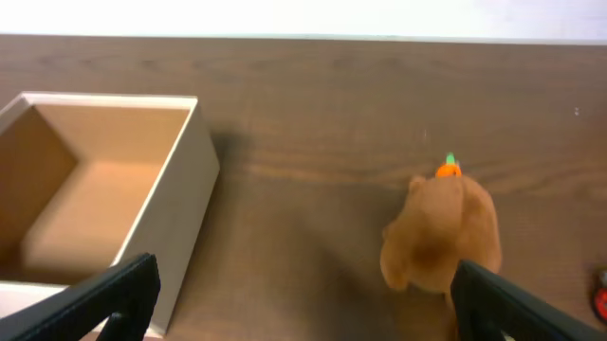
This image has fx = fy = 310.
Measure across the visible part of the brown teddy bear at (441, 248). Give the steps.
Real span ≈ 9.5 cm
Edge pixels: (421, 287), (477, 182)
Span in the image = √((477 − 421)² + (287 − 182)²) = 119 px
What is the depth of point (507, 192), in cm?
33.2
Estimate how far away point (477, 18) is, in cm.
51.4
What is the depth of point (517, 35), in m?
0.530
